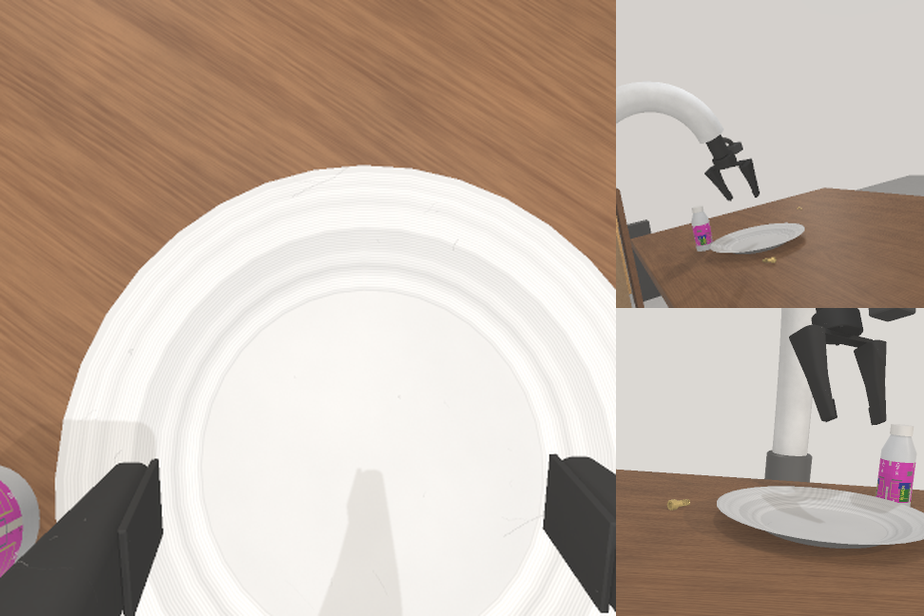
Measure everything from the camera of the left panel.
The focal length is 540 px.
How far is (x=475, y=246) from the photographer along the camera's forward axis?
0.771 ft

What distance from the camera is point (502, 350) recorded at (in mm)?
238

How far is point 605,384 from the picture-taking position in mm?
229

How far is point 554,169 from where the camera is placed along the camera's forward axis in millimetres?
257

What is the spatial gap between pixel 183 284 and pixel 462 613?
173 millimetres

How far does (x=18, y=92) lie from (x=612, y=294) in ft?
0.93

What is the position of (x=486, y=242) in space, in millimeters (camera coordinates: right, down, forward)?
(78, -29, 234)

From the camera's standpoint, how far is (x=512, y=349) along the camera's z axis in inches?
9.36

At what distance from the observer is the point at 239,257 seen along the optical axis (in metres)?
0.23

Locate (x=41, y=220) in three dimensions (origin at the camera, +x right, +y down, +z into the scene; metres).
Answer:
(-0.120, -0.040, 0.239)

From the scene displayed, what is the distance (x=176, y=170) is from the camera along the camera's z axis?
0.25 metres

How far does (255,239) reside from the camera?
0.23 meters

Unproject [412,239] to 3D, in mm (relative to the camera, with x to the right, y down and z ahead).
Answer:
(46, -30, 236)

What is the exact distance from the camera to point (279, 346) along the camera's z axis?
0.767ft
